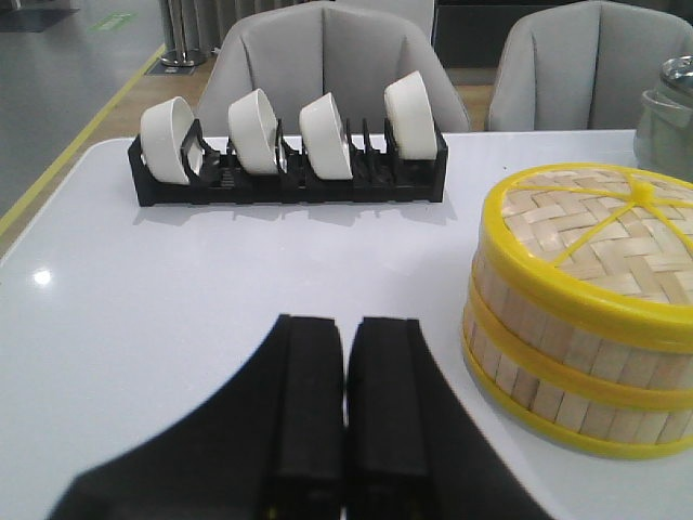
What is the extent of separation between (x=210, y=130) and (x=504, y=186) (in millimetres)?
597

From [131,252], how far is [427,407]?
589mm

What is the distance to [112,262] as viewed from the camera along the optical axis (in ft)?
1.965

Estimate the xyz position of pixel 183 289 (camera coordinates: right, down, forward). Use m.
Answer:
(-0.173, 0.057, 0.562)

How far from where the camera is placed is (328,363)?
0.099 metres

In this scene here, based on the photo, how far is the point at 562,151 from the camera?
0.855 meters

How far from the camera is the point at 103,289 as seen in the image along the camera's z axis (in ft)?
1.838

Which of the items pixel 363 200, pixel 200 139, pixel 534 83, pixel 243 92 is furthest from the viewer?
pixel 534 83

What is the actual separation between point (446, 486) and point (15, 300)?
58.8cm

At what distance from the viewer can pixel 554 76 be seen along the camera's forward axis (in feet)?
3.388

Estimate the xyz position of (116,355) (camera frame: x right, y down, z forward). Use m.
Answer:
(-0.209, 0.109, 0.485)

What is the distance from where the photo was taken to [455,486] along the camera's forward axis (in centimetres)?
7.2

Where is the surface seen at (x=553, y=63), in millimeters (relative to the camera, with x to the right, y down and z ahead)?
(397, -331, 1028)

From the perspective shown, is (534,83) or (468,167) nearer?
(468,167)

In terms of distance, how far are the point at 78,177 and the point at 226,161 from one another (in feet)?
0.689

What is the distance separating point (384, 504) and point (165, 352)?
0.455 metres

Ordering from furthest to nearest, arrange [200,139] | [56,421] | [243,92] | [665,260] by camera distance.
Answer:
1. [243,92]
2. [200,139]
3. [56,421]
4. [665,260]

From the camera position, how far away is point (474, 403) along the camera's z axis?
17.47 inches

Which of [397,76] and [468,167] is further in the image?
[397,76]

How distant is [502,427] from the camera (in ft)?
1.392

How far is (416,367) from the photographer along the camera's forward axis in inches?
3.87

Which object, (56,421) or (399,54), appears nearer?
(56,421)

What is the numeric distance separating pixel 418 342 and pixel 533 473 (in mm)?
345
